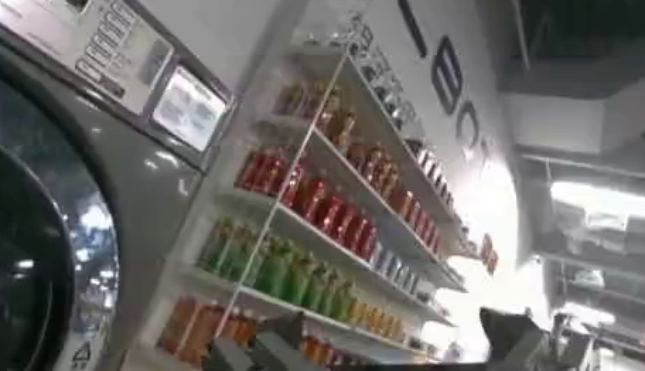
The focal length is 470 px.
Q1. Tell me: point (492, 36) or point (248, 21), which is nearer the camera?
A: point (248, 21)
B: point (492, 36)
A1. A

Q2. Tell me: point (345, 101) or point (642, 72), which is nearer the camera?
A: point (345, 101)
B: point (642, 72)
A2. A

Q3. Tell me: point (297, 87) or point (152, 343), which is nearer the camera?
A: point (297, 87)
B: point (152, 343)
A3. B

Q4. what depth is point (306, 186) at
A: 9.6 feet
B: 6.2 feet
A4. B

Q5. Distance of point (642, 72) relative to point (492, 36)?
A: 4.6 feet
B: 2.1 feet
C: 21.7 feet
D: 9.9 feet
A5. A

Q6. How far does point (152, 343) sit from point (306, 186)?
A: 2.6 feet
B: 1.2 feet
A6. A

